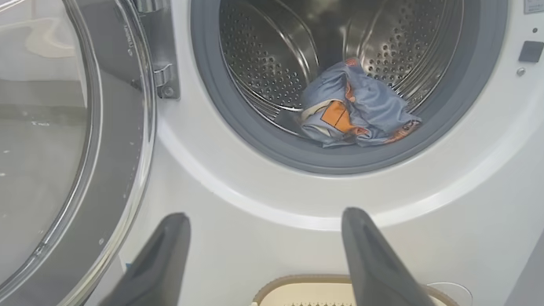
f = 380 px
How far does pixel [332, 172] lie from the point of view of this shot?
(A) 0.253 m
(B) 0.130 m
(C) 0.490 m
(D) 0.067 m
C
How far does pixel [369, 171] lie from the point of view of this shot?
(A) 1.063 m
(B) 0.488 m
B
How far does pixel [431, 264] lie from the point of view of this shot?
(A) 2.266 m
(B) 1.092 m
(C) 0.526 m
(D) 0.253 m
C
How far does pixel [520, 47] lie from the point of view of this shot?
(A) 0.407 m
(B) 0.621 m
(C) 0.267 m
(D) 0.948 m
A
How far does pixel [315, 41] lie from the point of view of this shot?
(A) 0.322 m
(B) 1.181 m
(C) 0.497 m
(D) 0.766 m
D
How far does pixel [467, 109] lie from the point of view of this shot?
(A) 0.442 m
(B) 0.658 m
A
